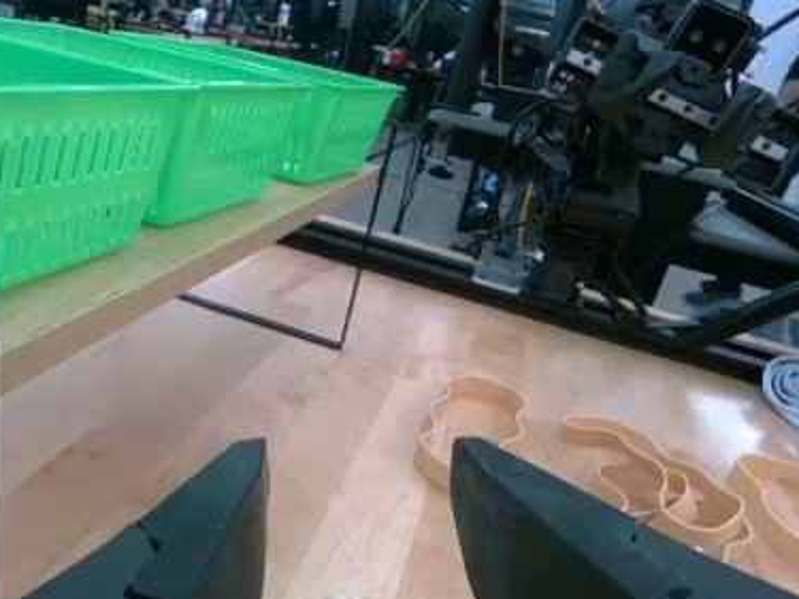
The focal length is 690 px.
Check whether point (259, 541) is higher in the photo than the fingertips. No.
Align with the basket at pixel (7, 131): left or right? Left, no doubt.
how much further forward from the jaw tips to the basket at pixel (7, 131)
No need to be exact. Approximately 0.07 meters.
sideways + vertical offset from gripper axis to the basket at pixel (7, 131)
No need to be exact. It's 0.08 meters to the left and 0.05 meters up in the gripper's frame.
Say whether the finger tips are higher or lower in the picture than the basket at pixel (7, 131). The finger tips are lower in the picture.
